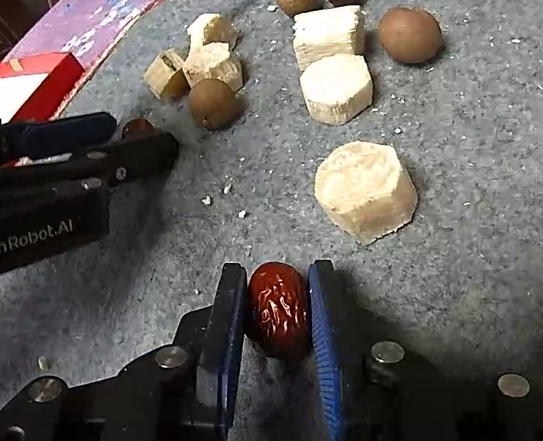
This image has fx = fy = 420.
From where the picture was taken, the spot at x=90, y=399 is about 7.1cm away.
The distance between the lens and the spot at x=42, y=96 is 25.9cm.
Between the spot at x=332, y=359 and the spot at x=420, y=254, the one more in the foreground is the spot at x=332, y=359.
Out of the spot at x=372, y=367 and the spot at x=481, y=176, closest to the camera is the spot at x=372, y=367.
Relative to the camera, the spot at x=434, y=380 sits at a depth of 7.0cm.
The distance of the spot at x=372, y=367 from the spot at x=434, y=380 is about 1.3cm.
